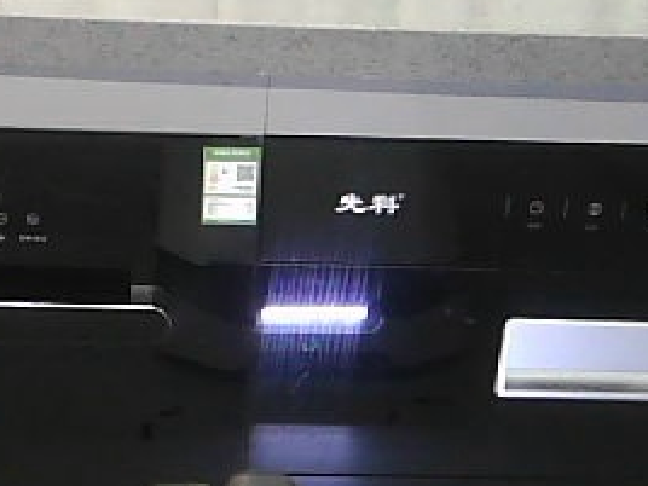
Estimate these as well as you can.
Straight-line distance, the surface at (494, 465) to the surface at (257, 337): 248 mm.
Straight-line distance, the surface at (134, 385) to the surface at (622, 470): 438 mm.
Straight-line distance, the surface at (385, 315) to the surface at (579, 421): 203 mm.
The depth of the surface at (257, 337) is 1004 mm.
